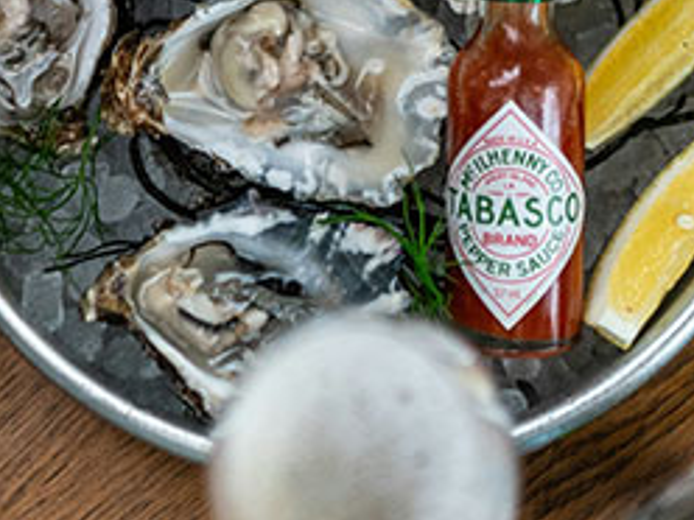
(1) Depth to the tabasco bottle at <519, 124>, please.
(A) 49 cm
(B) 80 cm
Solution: A
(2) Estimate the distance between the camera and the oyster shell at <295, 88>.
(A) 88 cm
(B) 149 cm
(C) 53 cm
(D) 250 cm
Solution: C
